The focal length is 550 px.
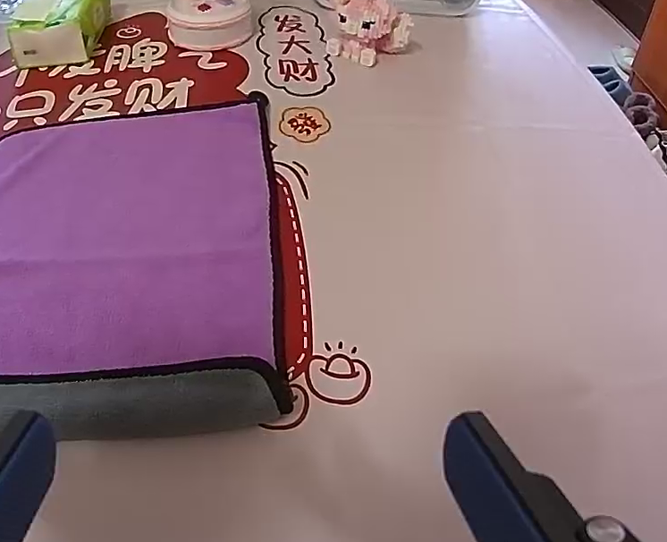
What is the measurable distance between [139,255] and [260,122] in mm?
186

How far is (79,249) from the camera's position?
1.303ft

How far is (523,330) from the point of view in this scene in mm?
399

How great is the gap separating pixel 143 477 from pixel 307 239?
0.219 meters

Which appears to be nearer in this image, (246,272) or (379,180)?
(246,272)

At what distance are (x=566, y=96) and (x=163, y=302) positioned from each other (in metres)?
0.534

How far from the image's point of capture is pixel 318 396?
350 mm

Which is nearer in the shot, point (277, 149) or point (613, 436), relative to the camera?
point (613, 436)

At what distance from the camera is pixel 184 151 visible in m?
0.474

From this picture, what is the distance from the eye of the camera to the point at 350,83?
1.881 ft

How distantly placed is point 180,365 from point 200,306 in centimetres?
5.4

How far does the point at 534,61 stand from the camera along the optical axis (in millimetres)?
660

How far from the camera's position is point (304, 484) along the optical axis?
0.313 m

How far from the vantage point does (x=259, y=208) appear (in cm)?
44.1

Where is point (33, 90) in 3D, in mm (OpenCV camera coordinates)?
(-336, -209, 533)

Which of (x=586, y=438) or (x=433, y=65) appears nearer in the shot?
(x=586, y=438)

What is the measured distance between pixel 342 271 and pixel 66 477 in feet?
0.804

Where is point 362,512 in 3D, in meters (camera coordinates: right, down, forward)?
(0.021, 0.144, 0.306)

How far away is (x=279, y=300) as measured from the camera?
1.279ft

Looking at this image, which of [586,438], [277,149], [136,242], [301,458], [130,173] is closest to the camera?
[301,458]

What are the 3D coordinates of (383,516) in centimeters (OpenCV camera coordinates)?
(3.4, 14.7, 30.6)

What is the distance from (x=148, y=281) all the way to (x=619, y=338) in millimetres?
375

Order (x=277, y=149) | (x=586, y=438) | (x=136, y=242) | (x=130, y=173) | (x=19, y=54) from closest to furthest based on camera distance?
(x=586, y=438), (x=136, y=242), (x=130, y=173), (x=277, y=149), (x=19, y=54)
